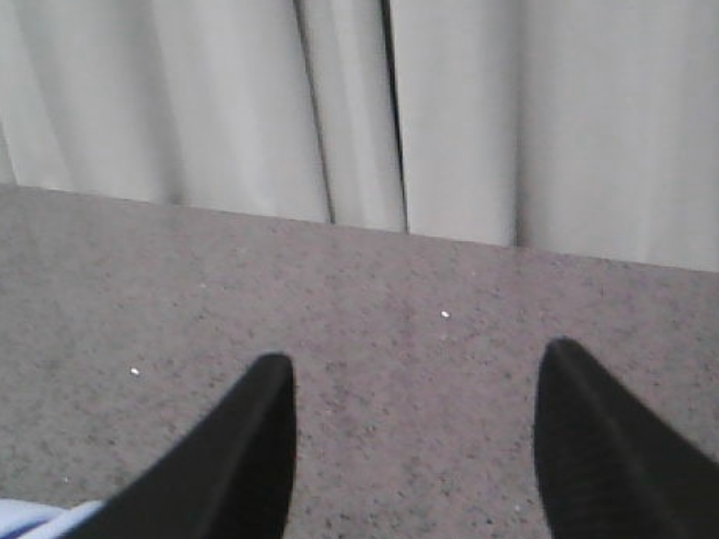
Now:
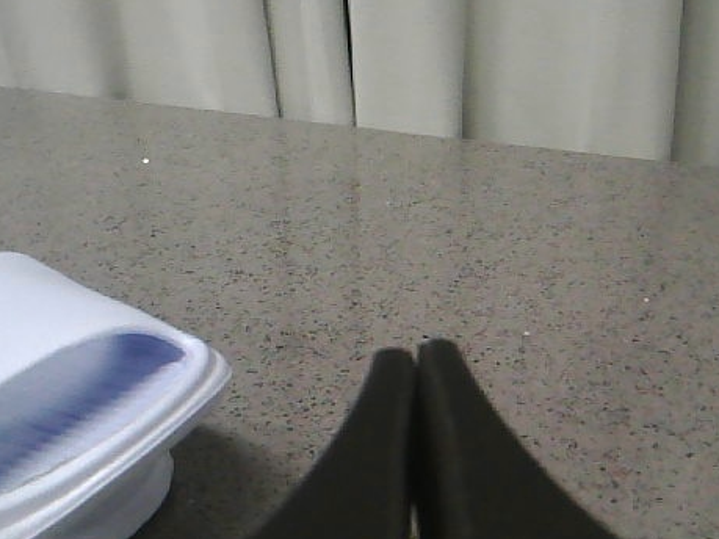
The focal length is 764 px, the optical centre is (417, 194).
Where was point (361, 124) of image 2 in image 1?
[413, 230]
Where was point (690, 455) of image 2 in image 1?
out of view
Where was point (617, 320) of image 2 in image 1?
hidden
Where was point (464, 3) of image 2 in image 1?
[513, 114]
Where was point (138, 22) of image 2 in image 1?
[191, 129]
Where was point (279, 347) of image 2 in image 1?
[341, 535]
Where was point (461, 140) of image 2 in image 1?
[516, 248]
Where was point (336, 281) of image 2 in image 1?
[394, 444]
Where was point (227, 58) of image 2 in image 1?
[279, 167]
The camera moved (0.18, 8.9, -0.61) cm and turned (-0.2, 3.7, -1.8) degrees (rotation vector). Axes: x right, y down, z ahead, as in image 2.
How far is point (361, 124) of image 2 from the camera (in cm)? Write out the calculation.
Same point in image 1: (413, 230)
Lens distortion: small
Corrected for the turn = (413, 230) rotated by (0.2, -3.7, 1.8) degrees = (362, 226)
Shift in y = 226 - 124 = 102 px
Pixels from centre = 226 - 194 = 32 px
Depth = (focal length * move down - pixels from centre * move ahead) / shift = (764 * 8.9 - 32 * (-0.61)) / 102 = (6799.6 - (-19.52)) / 102 = 6819.12 / 102 = 66.9 cm
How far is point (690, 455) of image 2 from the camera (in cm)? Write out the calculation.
Same point in image 1: out of view, so can't triangulate
Estimated depth: about 31.6 cm
